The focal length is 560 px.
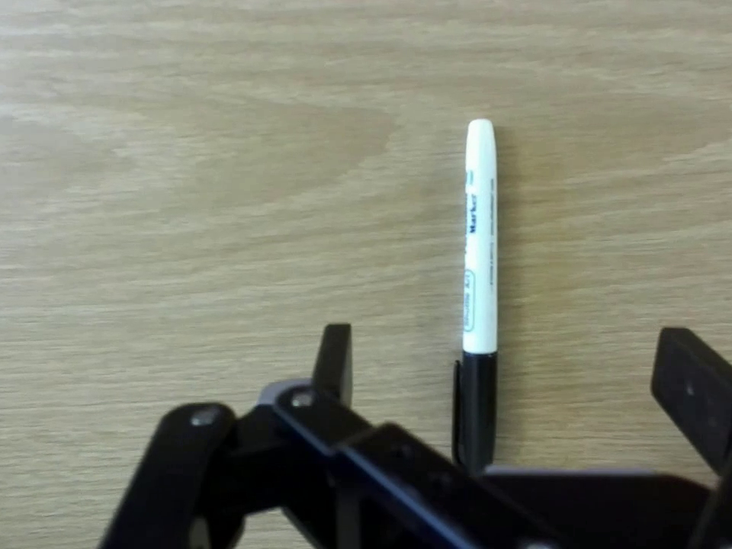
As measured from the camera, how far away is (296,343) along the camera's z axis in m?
0.222

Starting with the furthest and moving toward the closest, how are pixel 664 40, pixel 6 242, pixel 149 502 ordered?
pixel 6 242, pixel 664 40, pixel 149 502

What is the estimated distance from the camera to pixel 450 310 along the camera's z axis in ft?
0.705

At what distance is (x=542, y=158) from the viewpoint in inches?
8.07

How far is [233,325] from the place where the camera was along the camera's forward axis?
0.224 metres

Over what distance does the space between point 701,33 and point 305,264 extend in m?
0.168

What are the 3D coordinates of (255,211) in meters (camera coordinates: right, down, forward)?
(-0.042, -0.024, 0.218)

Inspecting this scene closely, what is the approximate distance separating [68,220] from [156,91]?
6.1 cm

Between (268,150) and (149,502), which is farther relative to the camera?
(268,150)

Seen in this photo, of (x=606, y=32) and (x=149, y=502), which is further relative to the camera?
(x=606, y=32)

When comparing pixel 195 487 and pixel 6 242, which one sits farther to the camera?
pixel 6 242

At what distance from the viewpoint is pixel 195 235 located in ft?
0.725

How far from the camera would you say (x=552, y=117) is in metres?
0.203

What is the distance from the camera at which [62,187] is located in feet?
0.732

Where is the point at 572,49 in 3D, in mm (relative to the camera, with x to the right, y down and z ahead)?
(75, -82, 200)

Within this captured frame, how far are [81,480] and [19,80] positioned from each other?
15.9 cm

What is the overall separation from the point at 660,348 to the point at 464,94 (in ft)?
0.368

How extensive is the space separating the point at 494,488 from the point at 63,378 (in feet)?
0.677

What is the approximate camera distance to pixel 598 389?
0.213 metres

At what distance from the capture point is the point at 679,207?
202 mm

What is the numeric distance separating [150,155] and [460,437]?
0.159m

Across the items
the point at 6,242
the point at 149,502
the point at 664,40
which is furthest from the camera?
the point at 6,242

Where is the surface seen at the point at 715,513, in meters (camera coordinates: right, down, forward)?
(0.047, 0.032, 0.072)
